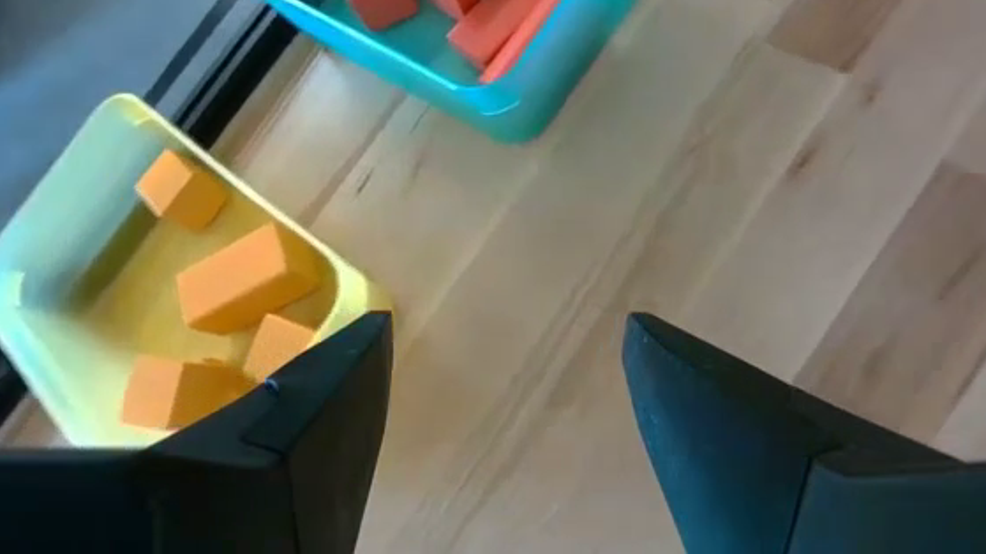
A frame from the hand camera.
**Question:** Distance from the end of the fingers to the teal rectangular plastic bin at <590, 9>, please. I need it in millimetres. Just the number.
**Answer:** 177

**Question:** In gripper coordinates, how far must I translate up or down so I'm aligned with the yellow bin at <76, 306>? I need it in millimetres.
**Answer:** 89 down

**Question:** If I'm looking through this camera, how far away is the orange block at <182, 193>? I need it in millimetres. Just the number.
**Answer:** 300

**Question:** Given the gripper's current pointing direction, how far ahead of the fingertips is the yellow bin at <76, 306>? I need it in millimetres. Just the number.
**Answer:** 194

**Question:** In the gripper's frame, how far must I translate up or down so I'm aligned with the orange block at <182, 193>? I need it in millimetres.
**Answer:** 23 down

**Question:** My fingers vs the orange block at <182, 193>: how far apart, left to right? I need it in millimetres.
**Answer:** 160 left

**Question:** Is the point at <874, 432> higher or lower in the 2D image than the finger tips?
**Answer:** lower

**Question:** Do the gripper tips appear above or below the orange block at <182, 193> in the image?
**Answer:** below

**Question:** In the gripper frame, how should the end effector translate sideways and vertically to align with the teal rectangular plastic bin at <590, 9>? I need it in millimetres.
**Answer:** 41 right, 65 up

